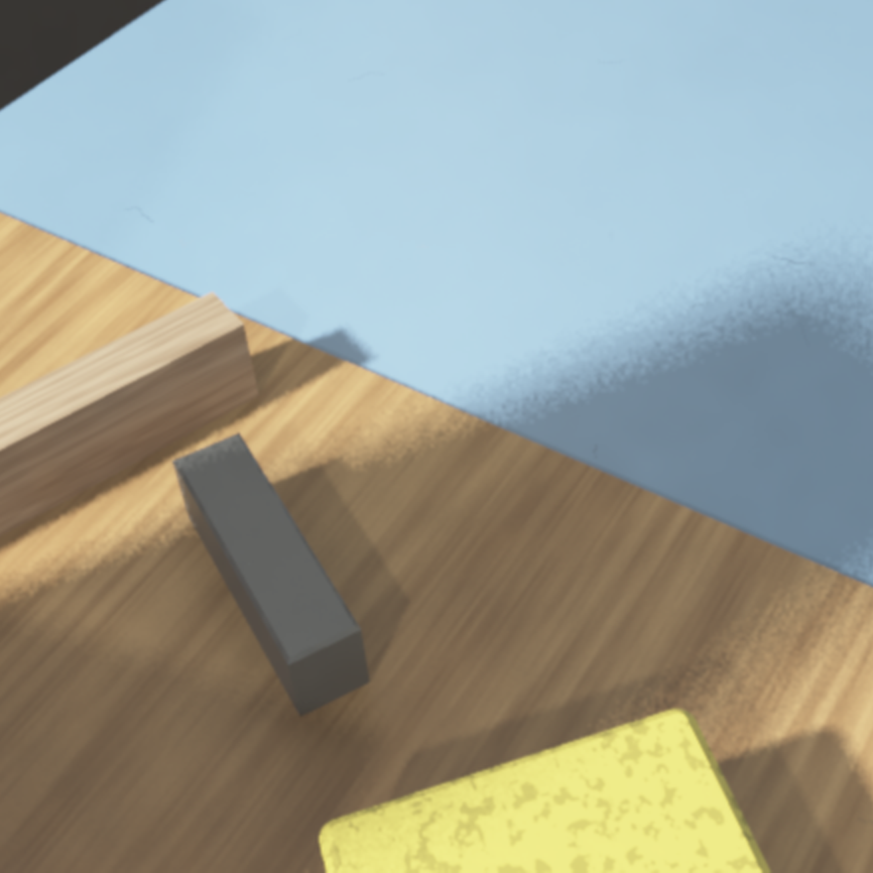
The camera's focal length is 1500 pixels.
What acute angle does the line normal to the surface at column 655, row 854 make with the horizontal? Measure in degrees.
90°
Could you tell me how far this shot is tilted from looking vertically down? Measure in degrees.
41°
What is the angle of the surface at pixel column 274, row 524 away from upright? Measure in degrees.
90°
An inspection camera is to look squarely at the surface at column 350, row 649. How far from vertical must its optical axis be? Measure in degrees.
90°
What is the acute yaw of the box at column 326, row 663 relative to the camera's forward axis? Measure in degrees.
25°
